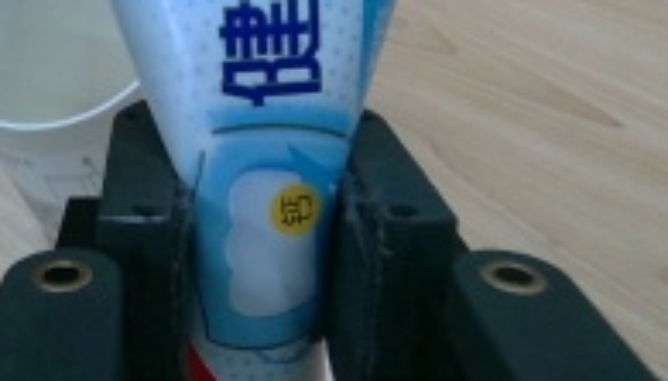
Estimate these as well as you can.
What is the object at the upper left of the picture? It is a round, whitish container with a pale rim, resembling a cup.
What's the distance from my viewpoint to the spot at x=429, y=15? About 35.7 centimeters.
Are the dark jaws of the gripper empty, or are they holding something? The jaws are holding an object between them.
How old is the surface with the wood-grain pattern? The age of the surface cannot be determined from the photograph.
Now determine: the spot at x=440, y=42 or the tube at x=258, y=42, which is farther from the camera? The spot at x=440, y=42.
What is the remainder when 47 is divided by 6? The remainder is 5.
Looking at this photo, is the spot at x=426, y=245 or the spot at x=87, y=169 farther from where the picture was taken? The spot at x=87, y=169.
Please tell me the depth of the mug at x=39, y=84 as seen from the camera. About 26.3 centimeters.
